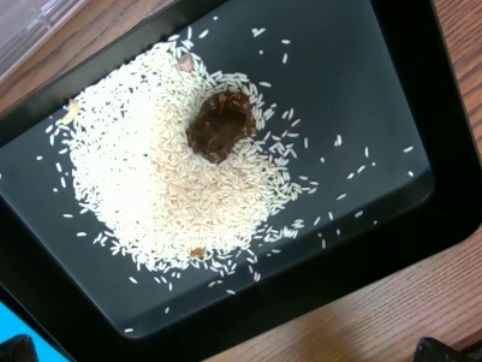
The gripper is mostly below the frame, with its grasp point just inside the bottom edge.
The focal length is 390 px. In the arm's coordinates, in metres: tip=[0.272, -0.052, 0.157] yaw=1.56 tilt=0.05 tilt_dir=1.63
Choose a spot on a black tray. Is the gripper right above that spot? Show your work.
Black tray: at (427, 208)
Going straight down, the gripper lands at: (211, 167)
Error right in the picture ≈ 0.141 m
Error up in the picture ≈ -0.029 m
Picture right, in the arm's axes = (cos(yaw), sin(yaw)) = (cos(1.56), sin(1.56)) = (0.011, 1.000)
Picture up, in the arm's axes = (-sin(yaw), cos(yaw)) = (-1.000, 0.011)
Move = error right · picture right + error up · picture up = 0.141 · (0.011, 1.000) + (-0.029) · (-1.000, 0.011) = (0.031, 0.141) m
New position = tip + move = (0.272, -0.052) + (0.031, 0.141) = (0.303, 0.089) m
Length of the move = √(0.031² + 0.141²) = 0.144 m
Lined up (within 0.02 m)? 0.144 ≥ 0.02, so no
